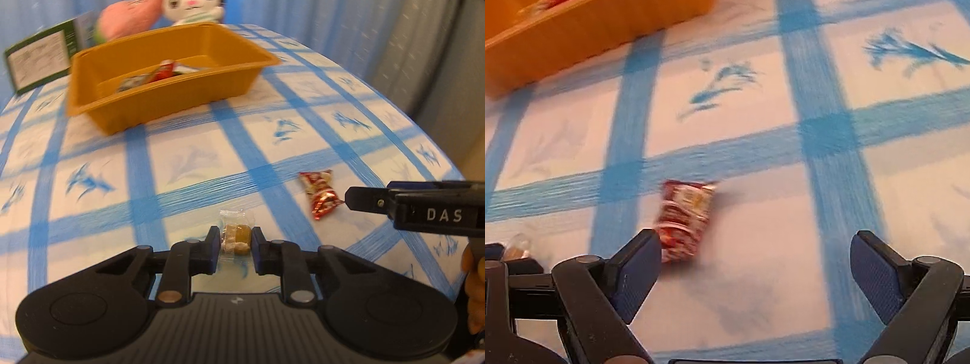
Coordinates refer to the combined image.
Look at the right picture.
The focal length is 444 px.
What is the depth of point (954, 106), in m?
0.214
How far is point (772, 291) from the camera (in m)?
0.174
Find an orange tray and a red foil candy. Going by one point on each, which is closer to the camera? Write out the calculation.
Orange tray: at (579, 31), depth ≈ 30.7 cm
Red foil candy: at (686, 218), depth ≈ 19.3 cm
Depths: 19.3 < 30.7
Closer: red foil candy
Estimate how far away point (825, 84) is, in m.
0.249
